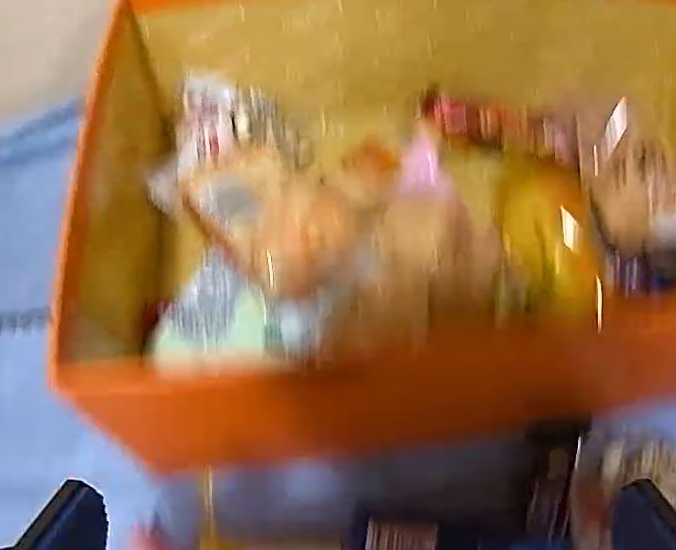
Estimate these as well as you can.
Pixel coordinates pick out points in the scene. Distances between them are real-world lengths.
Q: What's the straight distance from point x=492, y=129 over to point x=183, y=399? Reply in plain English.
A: A straight line from point x=492, y=129 to point x=183, y=399 would be 0.242m long.
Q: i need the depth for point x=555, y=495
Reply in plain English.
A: The camera depth at point x=555, y=495 is 0.236m.
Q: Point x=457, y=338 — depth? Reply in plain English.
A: The depth of point x=457, y=338 is 0.182m.
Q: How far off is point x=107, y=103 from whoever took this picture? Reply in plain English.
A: Point x=107, y=103 appears at a camera distance of 0.243m.
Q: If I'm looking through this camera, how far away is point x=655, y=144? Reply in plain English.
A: From where the picture was taken, point x=655, y=144 is about 0.258m away.
